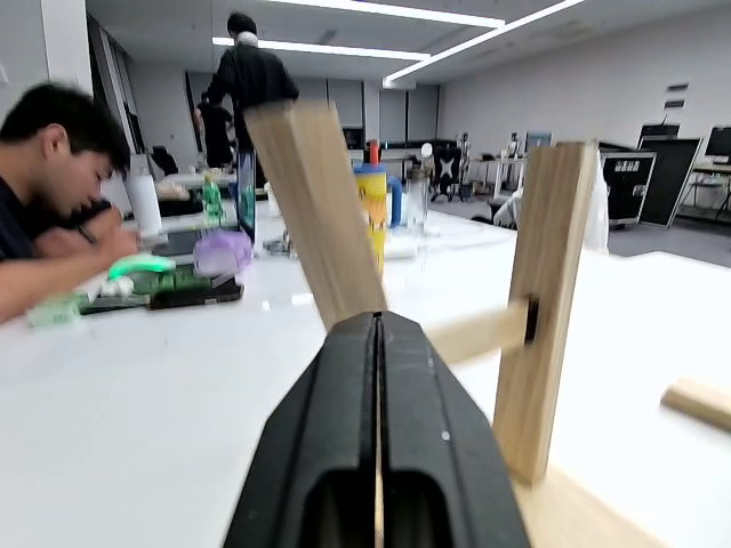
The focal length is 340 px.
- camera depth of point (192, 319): 546 millimetres
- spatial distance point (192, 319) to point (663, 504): 587 millimetres
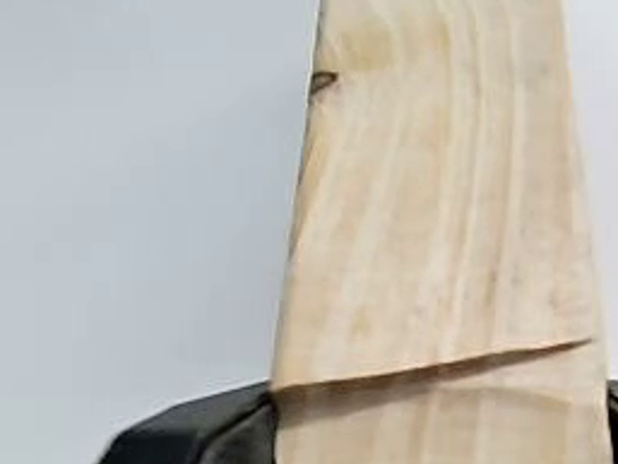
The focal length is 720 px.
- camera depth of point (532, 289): 88 millimetres
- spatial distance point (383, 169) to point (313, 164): 10 millimetres
